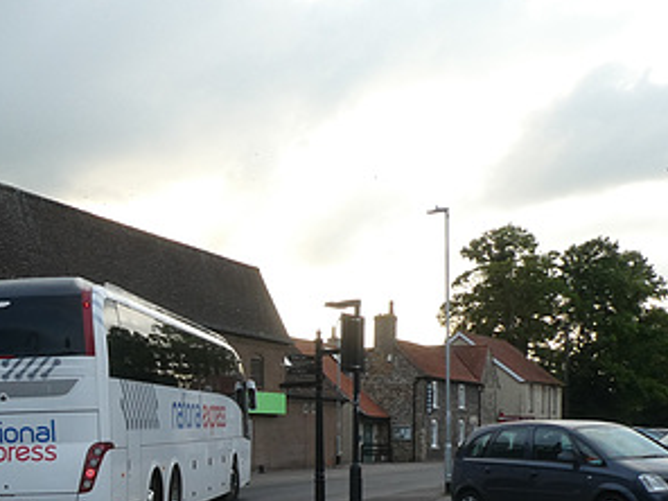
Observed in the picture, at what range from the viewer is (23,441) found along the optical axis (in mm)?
15986

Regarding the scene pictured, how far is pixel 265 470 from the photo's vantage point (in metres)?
49.3

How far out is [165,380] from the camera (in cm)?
2046

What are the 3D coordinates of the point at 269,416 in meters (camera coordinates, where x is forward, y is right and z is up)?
(50.55, -2.53, -6.54)

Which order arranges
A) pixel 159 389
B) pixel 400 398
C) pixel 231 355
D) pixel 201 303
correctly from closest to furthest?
pixel 159 389, pixel 231 355, pixel 201 303, pixel 400 398

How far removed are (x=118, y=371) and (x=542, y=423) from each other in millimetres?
6442

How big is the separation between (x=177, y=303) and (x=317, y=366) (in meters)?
25.1

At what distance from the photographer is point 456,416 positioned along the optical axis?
79.0 meters

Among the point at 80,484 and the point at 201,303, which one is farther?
the point at 201,303

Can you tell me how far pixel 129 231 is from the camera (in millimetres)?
42463

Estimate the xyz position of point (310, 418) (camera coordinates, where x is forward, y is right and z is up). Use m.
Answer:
(55.17, -1.02, -7.22)

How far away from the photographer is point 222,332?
47.1 meters

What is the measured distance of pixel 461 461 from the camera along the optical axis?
797 inches

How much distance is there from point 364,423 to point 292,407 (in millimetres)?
18221

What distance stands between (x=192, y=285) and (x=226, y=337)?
102 inches

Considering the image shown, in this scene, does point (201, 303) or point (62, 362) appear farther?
point (201, 303)

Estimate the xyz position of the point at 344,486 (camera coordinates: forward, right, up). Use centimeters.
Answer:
(3533, 28, -648)

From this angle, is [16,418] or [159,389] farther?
[159,389]

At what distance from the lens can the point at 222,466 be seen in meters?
26.5

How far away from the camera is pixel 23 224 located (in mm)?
35043

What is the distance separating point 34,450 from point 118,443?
1230 millimetres

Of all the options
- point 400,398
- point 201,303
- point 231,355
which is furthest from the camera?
point 400,398

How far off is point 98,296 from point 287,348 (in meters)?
38.4
